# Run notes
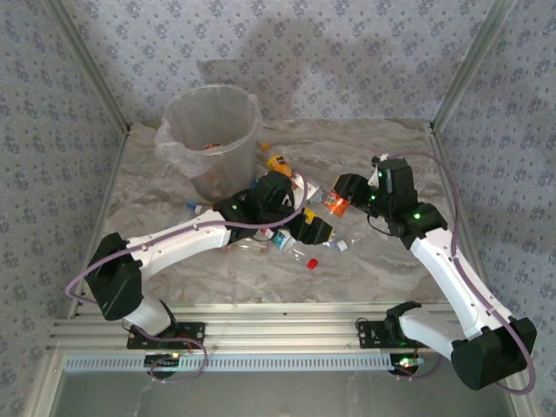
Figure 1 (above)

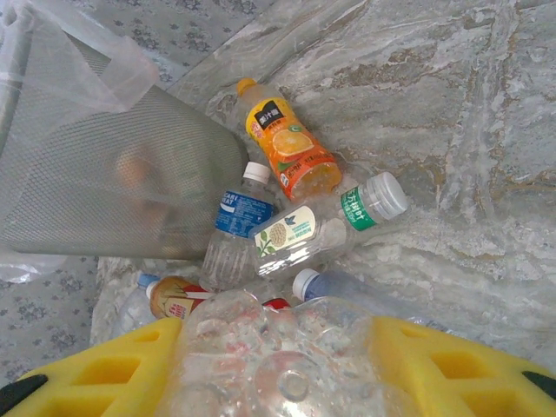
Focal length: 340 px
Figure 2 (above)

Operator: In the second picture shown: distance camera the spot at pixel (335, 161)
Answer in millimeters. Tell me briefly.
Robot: Depth: 349 mm.
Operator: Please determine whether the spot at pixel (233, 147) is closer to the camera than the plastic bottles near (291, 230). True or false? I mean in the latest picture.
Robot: false
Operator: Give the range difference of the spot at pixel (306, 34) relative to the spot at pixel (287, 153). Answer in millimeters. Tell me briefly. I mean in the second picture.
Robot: Looks like 108 mm.
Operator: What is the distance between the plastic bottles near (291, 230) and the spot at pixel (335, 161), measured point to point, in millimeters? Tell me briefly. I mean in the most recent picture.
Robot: Roughly 86 mm.
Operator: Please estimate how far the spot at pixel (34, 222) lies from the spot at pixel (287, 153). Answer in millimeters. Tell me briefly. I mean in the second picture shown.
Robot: 244 mm or so.
